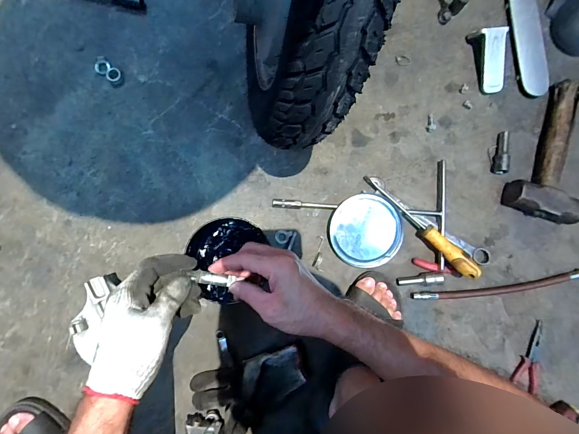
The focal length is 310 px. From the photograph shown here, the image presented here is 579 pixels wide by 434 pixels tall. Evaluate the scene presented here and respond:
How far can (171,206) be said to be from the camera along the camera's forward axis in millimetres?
532

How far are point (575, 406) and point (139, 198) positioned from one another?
34.59 inches

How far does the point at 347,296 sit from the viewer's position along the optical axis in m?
0.54

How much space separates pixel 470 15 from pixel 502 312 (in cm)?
57.2

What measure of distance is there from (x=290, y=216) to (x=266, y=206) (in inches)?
1.86

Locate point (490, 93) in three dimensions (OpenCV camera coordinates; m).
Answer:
(0.383, -0.236, 0.596)

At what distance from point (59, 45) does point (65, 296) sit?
0.43 meters

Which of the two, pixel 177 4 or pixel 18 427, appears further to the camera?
pixel 177 4

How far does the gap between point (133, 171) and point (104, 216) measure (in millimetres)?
91

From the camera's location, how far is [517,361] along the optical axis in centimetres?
58.0

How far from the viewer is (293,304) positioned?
0.32 m

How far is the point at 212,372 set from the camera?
1.707ft

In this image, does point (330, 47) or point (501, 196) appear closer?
point (330, 47)

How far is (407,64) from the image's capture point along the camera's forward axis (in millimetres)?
588

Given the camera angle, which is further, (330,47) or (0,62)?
(0,62)

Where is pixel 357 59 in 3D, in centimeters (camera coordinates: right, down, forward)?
(5.4, -12.4, 24.5)

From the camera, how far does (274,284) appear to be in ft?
1.06

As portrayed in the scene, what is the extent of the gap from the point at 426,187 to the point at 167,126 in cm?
47.6

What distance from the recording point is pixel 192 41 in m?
0.56

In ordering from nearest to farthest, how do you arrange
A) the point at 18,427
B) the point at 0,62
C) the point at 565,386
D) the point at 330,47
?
the point at 330,47, the point at 18,427, the point at 0,62, the point at 565,386

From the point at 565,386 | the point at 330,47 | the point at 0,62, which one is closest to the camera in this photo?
the point at 330,47

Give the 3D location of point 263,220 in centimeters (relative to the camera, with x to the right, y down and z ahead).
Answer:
(-4.7, 0.6, 55.0)

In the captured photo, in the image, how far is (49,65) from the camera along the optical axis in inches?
20.91
